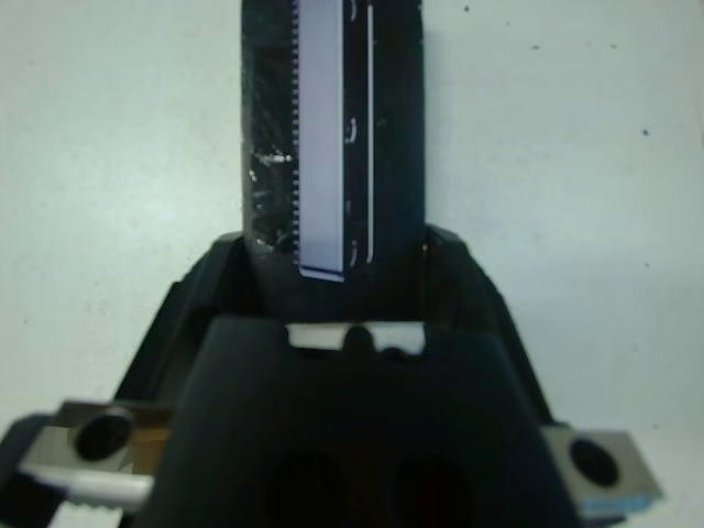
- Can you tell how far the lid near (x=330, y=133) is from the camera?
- 9.7cm
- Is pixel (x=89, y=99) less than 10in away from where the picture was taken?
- yes
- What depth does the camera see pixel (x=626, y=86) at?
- 13.0cm
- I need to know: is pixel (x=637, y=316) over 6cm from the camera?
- yes
